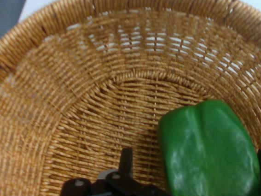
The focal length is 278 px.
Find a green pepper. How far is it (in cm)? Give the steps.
Location: (209, 150)
Opposite edges: (164, 166), (254, 147)
Span in the image = √((254 - 164)² + (166 - 147)²) = 92 px
Physical span ≈ 5.8 cm
Distance from the camera = focal length · physical span / span in the image = 278 · 5.8 / 92 = 17.5 cm
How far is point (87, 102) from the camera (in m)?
0.25
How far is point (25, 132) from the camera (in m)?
0.23
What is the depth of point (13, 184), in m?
0.22
